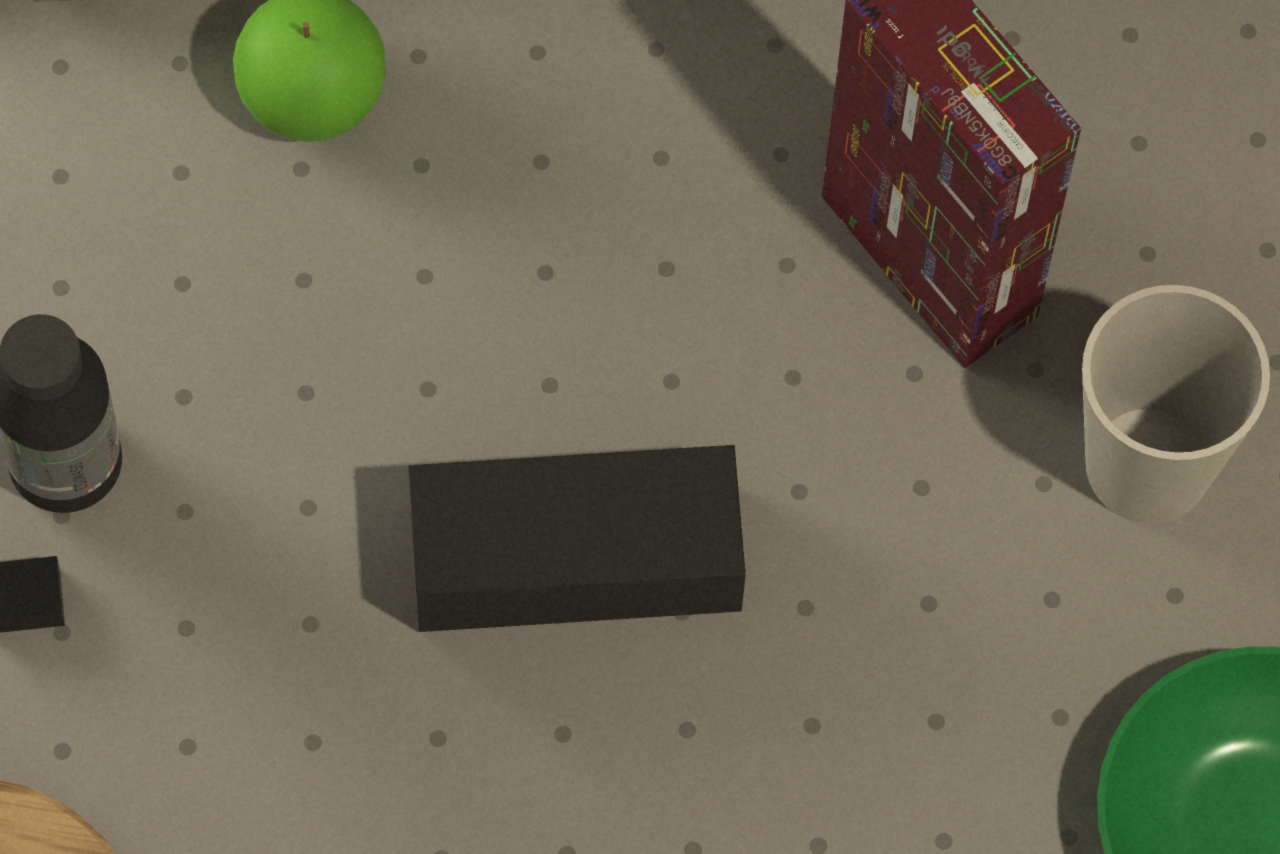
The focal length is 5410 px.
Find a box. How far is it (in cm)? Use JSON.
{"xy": [577, 538], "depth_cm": 208.5}
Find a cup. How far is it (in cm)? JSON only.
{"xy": [1168, 398], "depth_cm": 214.2}
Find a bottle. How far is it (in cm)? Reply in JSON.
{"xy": [56, 416], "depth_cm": 205.0}
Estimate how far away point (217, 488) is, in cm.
213.9
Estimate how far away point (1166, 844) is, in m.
2.088
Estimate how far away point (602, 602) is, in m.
2.101
